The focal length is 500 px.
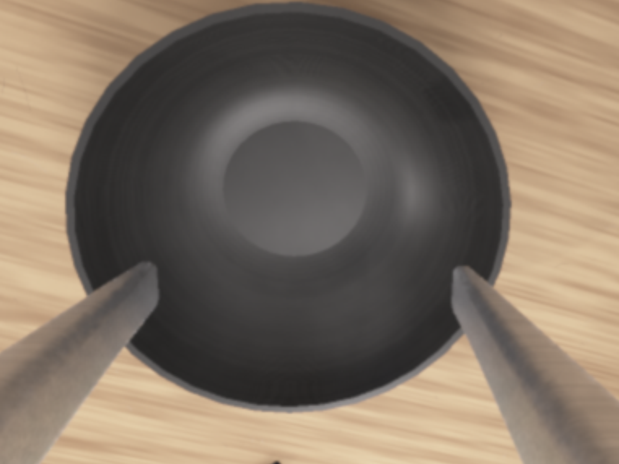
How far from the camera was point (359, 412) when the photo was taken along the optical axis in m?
0.278

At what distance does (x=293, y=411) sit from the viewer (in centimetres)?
21.2

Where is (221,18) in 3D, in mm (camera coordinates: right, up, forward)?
(-27, 66, 150)

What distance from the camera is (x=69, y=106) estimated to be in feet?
0.688

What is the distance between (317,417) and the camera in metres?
0.279

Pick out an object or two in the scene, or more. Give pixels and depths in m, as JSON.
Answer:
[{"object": "bowl", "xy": [290, 203], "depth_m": 0.225}]

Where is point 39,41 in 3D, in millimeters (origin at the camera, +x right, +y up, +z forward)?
(-108, 77, 199)

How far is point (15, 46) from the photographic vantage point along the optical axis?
0.200 m

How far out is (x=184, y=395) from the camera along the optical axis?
0.889ft

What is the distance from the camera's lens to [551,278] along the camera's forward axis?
0.247 metres

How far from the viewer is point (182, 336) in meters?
0.215
